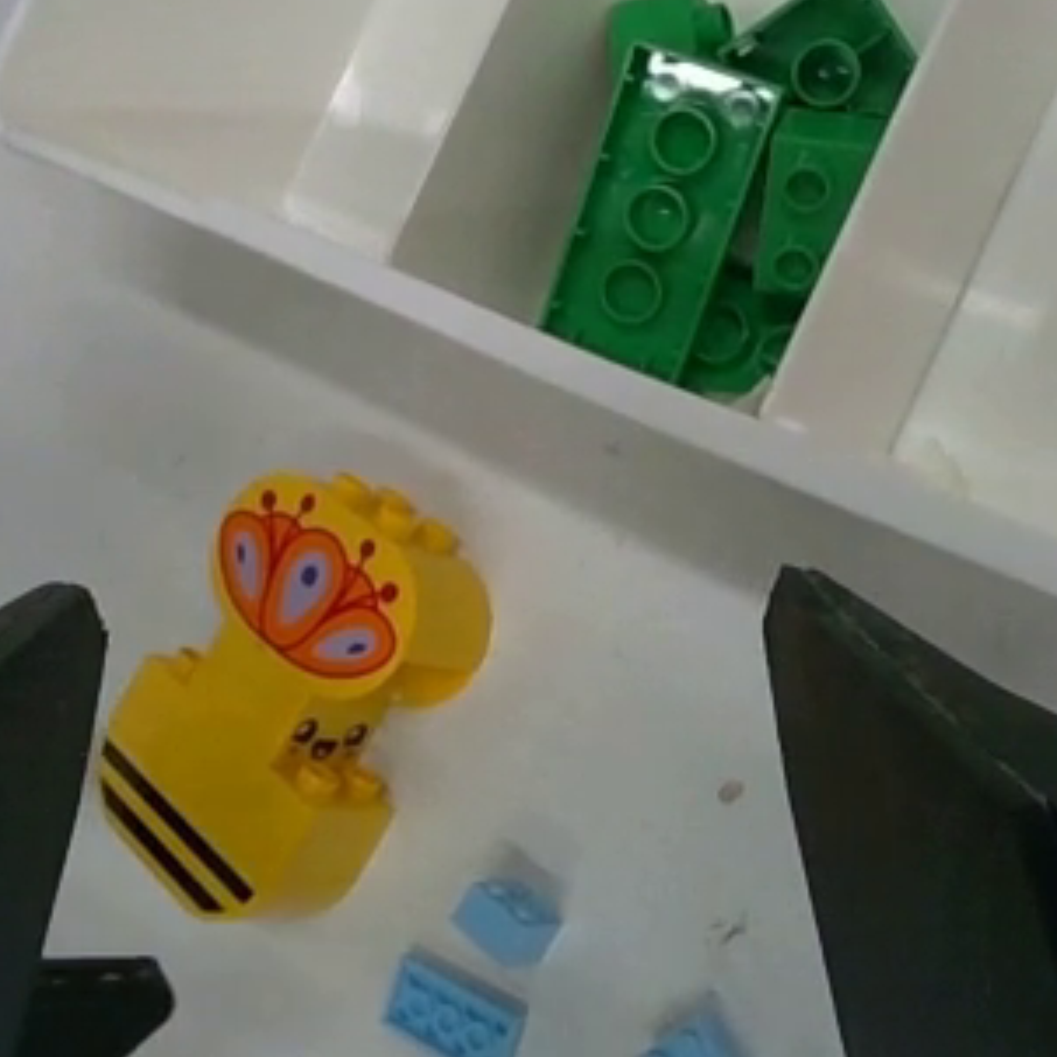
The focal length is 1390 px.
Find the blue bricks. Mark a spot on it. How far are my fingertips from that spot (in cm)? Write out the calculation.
Where the fingertips would meet: at (430, 609), depth ≈ 14.9 cm
Blue bricks: at (456, 1016), depth ≈ 29.4 cm
Ahead = object depth - fingertip depth = 29.4 - 14.9 = 14.5 cm
Right of the fingertips ≈ 0.1 cm
Down from the fingertips ≈ 10.6 cm
Total distance = sqrt(ahead^2 + right^2 + down^2) = sqrt(14.5^2 + 0.1^2 + 10.6^2) = 18.0 cm
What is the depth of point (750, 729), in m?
0.28
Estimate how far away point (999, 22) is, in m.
0.23
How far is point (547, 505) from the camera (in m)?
0.32
